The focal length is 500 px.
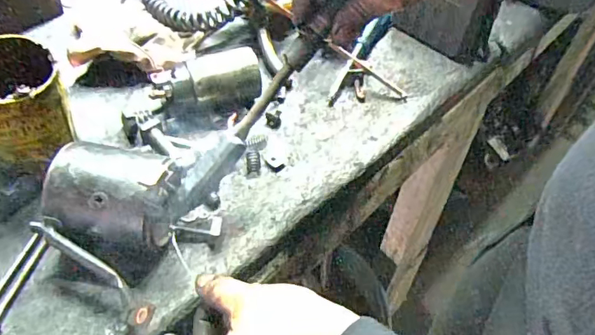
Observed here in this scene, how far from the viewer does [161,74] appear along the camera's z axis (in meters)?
0.531

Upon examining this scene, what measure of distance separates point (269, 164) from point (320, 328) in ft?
0.658

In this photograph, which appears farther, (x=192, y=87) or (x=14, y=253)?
(x=192, y=87)

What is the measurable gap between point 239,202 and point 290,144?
0.288 ft

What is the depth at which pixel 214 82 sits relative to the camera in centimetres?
49.9

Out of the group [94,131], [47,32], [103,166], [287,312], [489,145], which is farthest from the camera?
[489,145]

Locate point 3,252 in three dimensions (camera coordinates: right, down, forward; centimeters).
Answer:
(-24.1, 6.9, 40.9)

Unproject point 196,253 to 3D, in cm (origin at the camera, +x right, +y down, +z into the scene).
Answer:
(-8.6, 7.4, 42.8)

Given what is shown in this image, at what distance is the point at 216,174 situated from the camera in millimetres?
422

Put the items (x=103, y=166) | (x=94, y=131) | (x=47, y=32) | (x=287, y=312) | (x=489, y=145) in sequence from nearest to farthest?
(x=287, y=312), (x=103, y=166), (x=94, y=131), (x=47, y=32), (x=489, y=145)

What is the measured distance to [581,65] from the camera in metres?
1.253

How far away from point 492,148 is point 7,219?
111.4 cm

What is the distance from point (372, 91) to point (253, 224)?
223mm

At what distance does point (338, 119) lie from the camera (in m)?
0.544

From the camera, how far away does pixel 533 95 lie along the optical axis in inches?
50.45

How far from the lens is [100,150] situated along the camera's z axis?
1.305 feet

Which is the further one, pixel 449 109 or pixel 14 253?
pixel 449 109

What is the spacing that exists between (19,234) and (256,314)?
22.3cm

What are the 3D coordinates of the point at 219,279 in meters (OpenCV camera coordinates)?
(-0.057, 0.082, 0.367)

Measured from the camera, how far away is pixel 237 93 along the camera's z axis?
51.0cm

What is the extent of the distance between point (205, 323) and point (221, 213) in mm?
110

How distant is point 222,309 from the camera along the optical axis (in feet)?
1.159

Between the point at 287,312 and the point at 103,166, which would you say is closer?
the point at 287,312
